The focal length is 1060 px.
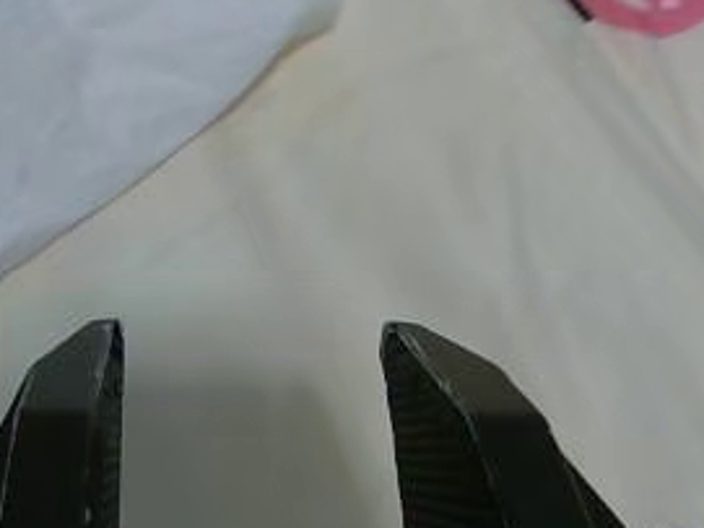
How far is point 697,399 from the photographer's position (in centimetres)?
20.5

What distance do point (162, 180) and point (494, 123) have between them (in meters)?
0.071

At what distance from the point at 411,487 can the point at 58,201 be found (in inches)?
3.99

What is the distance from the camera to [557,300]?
206 mm

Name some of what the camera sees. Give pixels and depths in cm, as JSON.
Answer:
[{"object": "cartoon-print blanket", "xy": [583, 128], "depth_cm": 22.4}]

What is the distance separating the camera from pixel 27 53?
18.1 cm

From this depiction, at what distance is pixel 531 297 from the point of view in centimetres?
20.5

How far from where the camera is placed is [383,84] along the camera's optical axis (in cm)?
21.2

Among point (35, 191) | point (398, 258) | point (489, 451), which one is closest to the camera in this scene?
point (489, 451)

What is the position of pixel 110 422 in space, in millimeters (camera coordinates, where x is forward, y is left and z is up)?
(100, 24, -16)

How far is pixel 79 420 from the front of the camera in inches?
3.45

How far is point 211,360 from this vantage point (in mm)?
186

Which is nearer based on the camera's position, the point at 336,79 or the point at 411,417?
the point at 411,417

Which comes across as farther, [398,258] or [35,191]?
[398,258]

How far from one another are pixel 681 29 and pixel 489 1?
0.045 m

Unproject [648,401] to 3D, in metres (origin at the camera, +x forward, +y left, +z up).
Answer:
(0.202, -0.053, -0.025)

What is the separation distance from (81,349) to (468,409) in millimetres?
39

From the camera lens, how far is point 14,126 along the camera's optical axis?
178 millimetres
